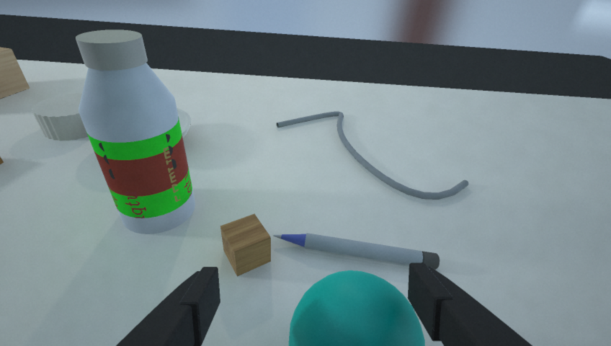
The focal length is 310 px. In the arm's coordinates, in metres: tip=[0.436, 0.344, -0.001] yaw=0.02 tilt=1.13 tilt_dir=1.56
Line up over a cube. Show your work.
Cube: at (246, 244)
Where the gripper would land, going straight down: (312, 296)
Error right in the image ≈ -0.035 m
Error up in the image ≈ 0.048 m
Image right, in the arm's axes = (cos(yaw), sin(yaw)) = (cos(0.02), sin(0.02)) = (1.000, 0.020)
Image up, in the arm's axes = (-sin(yaw), cos(yaw)) = (-0.020, 1.000)
Move = error right × image right + error up × image up = -0.035 × (1.000, 0.020) + 0.048 × (-0.020, 1.000) = (-0.036, 0.047) m
Goal = tip + move = (0.436, 0.344) + (-0.036, 0.047) = (0.400, 0.391) m
Length of the move = √((-0.036)² + 0.047²) = 0.059 m
Lined up before moving (within 0.02 m)? 0.059 ≥ 0.02, so no
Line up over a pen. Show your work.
Pen: at (362, 249)
Where the gripper would land, going straight down: (312, 296)
Error right in the image ≈ 0.037 m
Error up in the image ≈ 0.058 m
Image right, in the arm's axes = (cos(yaw), sin(yaw)) = (cos(0.02), sin(0.02)) = (1.000, 0.020)
Image up, in the arm's axes = (-sin(yaw), cos(yaw)) = (-0.020, 1.000)
Move = error right × image right + error up × image up = 0.037 × (1.000, 0.020) + 0.058 × (-0.020, 1.000) = (0.036, 0.059) m
Goal = tip + move = (0.436, 0.344) + (0.036, 0.059) = (0.472, 0.403) m
Length of the move = √(0.036² + 0.059²) = 0.069 m
Lined up before moving (within 0.02 m)? 0.069 ≥ 0.02, so no
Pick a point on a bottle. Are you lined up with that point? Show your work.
Bottle: at (135, 132)
Where the gripper would land, going straight down: (312, 296)
Error right in the image ≈ -0.095 m
Error up in the image ≈ 0.077 m
Image right, in the arm's axes = (cos(yaw), sin(yaw)) = (cos(0.02), sin(0.02)) = (1.000, 0.020)
Image up, in the arm's axes = (-sin(yaw), cos(yaw)) = (-0.020, 1.000)
Move = error right × image right + error up × image up = -0.095 × (1.000, 0.020) + 0.077 × (-0.020, 1.000) = (-0.097, 0.075) m
Goal = tip + move = (0.436, 0.344) + (-0.097, 0.075) = (0.339, 0.419) m
Length of the move = √((-0.097)² + 0.075²) = 0.123 m
Lined up (within 0.02 m)? 0.123 ≥ 0.02, so no
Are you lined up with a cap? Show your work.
Cap: at (60, 117)
Where the gripper would land, going straight down: (312, 296)
Error right in the image ≈ -0.225 m
Error up in the image ≈ 0.192 m
Image right, in the arm's axes = (cos(yaw), sin(yaw)) = (cos(0.02), sin(0.02)) = (1.000, 0.020)
Image up, in the arm's axes = (-sin(yaw), cos(yaw)) = (-0.020, 1.000)
Move = error right × image right + error up × image up = -0.225 × (1.000, 0.020) + 0.192 × (-0.020, 1.000) = (-0.229, 0.188) m
Goal = tip + move = (0.436, 0.344) + (-0.229, 0.188) = (0.207, 0.532) m
Length of the move = √((-0.229)² + 0.188²) = 0.296 m
Lined up (within 0.02 m)? 0.296 ≥ 0.02, so no
